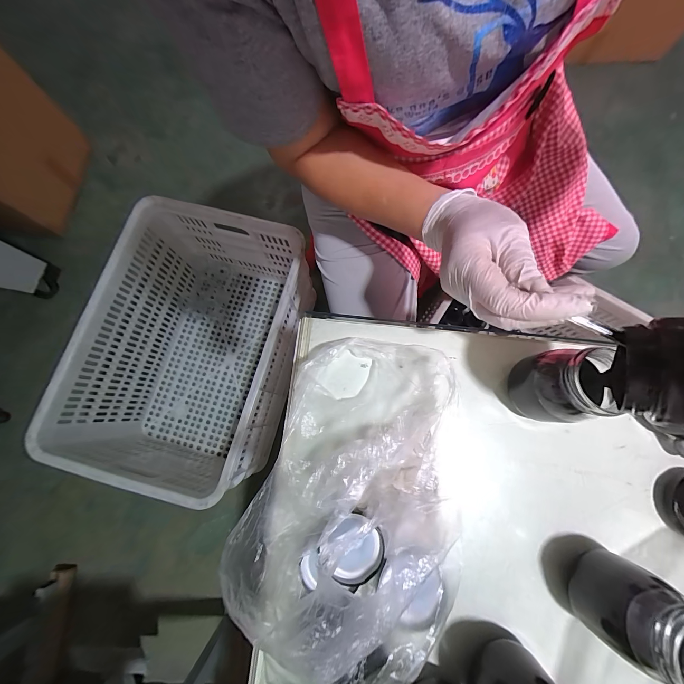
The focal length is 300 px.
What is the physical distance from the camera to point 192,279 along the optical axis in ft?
3.041

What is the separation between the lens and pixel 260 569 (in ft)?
0.857

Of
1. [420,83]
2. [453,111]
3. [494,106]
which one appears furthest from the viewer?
[453,111]

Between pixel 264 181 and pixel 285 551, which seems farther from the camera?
pixel 264 181

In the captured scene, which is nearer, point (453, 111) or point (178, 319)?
point (453, 111)

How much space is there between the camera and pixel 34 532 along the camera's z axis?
816 millimetres

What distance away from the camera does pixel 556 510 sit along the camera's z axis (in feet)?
0.969

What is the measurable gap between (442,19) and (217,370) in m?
0.934

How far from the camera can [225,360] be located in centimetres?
95.2

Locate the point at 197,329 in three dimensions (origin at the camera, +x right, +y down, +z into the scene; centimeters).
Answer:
(-47.1, -4.2, 97.0)

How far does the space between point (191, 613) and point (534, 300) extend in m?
1.203

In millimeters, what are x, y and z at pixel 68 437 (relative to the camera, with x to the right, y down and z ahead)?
(-656, 230, 713)

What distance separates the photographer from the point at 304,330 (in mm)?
342

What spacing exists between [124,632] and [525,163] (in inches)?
53.61

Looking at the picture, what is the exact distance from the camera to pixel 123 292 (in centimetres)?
72.2

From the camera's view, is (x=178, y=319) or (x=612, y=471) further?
(x=178, y=319)

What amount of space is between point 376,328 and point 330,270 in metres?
0.158

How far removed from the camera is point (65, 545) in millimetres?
881

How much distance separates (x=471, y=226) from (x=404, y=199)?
0.296 feet

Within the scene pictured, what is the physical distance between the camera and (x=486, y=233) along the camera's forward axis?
215mm

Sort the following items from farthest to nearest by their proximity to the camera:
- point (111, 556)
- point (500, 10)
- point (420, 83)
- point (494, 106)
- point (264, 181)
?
point (264, 181), point (111, 556), point (494, 106), point (420, 83), point (500, 10)

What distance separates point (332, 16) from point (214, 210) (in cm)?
61.6

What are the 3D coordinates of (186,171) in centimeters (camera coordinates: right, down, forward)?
(-58.8, -64.4, 112.6)
